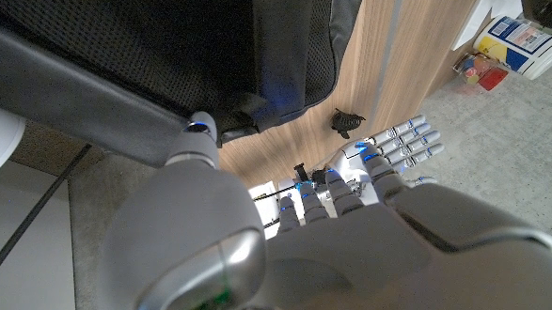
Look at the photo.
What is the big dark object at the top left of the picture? It looks like a black bag with mesh padding, probably a backpack.
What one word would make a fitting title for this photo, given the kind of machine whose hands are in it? Robot
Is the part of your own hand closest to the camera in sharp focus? No, the part of my hand nearest the camera looks soft and blurry.
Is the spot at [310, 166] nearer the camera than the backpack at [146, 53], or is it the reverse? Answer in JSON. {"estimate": "backpack at [146, 53]"}
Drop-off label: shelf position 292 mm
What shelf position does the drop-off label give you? The label gives a shelf position of 292 mm.
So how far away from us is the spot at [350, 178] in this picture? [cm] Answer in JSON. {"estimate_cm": 37.8}
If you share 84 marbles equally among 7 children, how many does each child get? Each child gets 12 marbles.
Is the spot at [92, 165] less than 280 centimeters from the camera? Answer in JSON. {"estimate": true}
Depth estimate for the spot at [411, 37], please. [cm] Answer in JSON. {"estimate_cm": 45.4}
